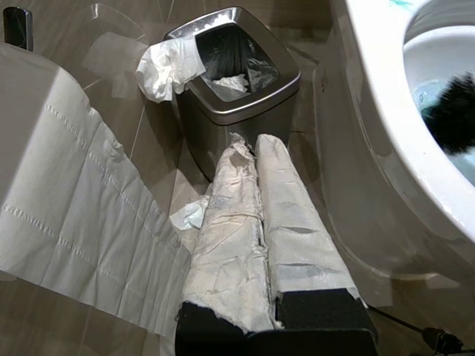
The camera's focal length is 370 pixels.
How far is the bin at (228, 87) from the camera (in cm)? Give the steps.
True span ≈ 22.0 cm
Endpoints: (178, 110), (294, 59)
Apparent span = √((294 − 178)² + (110 − 59)²) = 127 px
Distance = focal length × true span / apparent span = 370 × 22.0 / 127 = 64.1 cm
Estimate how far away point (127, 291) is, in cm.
30.4
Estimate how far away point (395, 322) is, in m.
0.69
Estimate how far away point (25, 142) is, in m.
0.17
